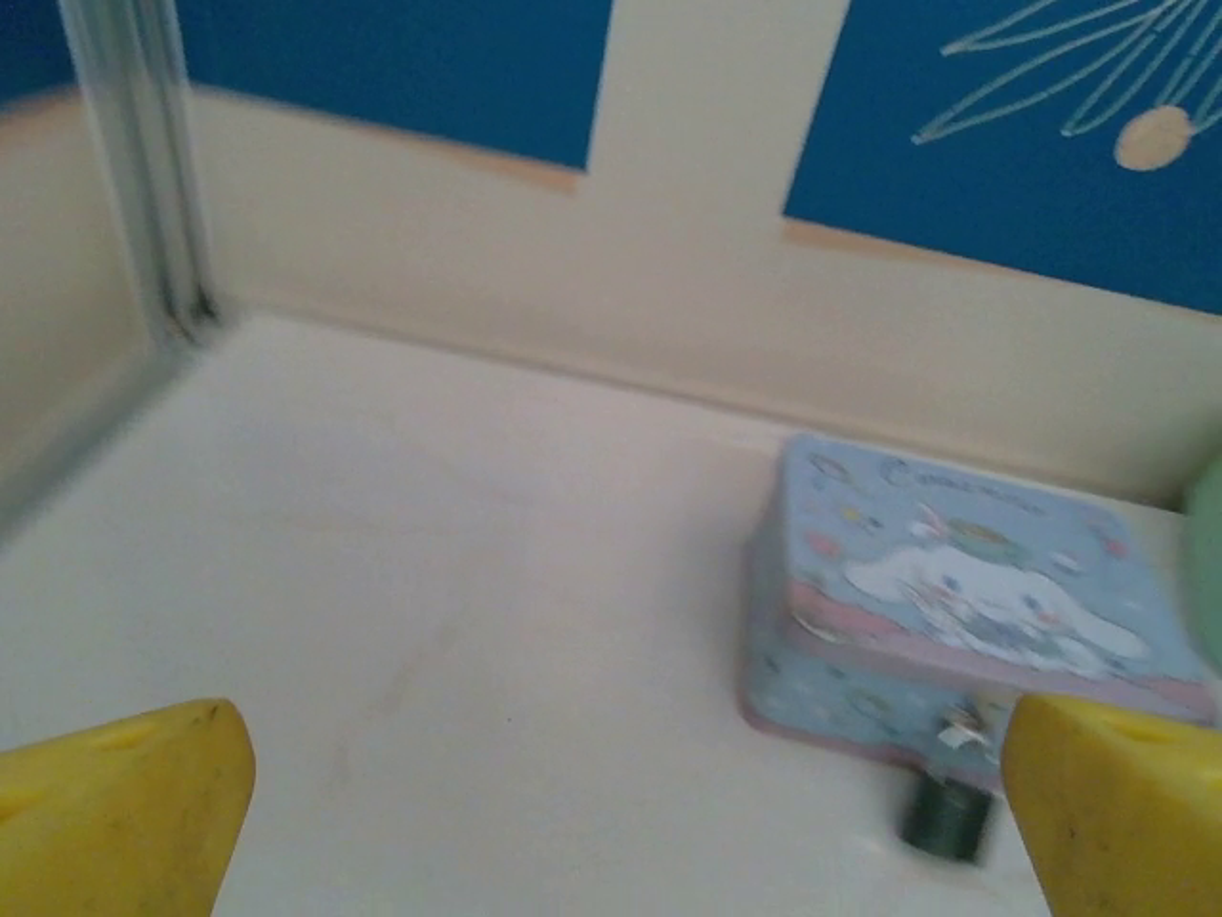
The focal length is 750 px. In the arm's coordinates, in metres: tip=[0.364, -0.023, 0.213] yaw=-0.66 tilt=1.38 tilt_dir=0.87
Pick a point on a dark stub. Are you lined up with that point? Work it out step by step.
Dark stub: pixel (946, 816)
Where the gripper would land if lowered vertically: below the picture
Gap right in the picture: about 0.164 m
Gap up in the picture: about 0.095 m
Picture right, in the arm's axes = (cos(yaw), sin(yaw)) = (cos(-0.66), sin(-0.66)) = (0.790, -0.613)
Picture up, in the arm's axes = (-sin(yaw), cos(yaw)) = (0.613, 0.790)
Move = gap right * picture right + gap up * picture up = 0.164 * (0.790, -0.613) + 0.095 * (0.613, 0.790) = (0.188, -0.025) m
Goal = tip + move = (0.364, -0.023) + (0.188, -0.025) = (0.552, -0.048) m
Length of the move = sqrt(0.188^2 + (-0.025)^2) = 0.190 m
Lined up (within 0.02 m)? 0.190 >= 0.02, so no
